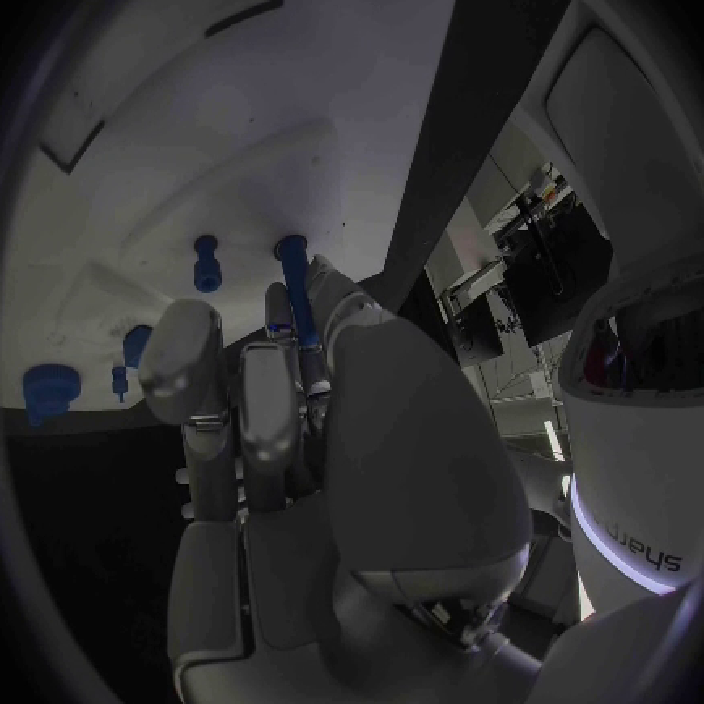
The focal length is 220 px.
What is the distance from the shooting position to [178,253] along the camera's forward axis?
85 mm

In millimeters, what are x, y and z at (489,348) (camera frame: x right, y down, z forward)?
(933, -23, 1309)

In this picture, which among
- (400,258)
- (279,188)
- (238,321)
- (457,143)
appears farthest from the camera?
(400,258)

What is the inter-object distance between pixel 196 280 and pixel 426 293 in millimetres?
1420

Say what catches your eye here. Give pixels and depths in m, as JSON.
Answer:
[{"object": "slim blue peg", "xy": [295, 288], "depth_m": 0.128}]

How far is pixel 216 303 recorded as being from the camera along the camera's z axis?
5.51 inches

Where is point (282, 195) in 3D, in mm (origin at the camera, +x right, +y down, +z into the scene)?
(-33, -60, 91)

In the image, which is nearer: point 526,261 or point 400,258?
point 400,258

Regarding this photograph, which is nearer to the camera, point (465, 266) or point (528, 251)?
point (528, 251)

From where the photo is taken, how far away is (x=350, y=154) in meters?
0.092

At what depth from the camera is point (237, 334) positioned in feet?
0.672

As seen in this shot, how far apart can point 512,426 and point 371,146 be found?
4564 millimetres

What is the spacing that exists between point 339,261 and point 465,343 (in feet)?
5.089

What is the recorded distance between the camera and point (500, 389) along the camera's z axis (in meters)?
3.411

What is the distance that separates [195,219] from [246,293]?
0.249 ft

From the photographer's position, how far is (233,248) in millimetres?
105

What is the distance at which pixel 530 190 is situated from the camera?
0.629m

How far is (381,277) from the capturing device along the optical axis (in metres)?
0.259
